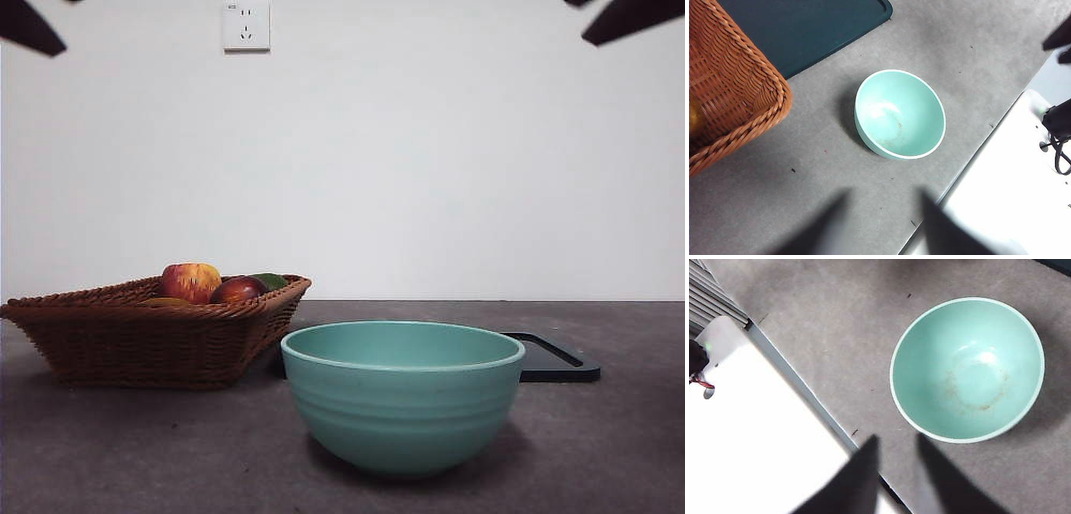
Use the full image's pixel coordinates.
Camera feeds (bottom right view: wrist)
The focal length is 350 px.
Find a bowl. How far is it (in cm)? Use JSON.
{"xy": [967, 370], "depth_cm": 32.6}
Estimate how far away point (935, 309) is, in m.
0.302
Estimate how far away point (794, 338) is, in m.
0.435
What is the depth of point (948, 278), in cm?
37.7
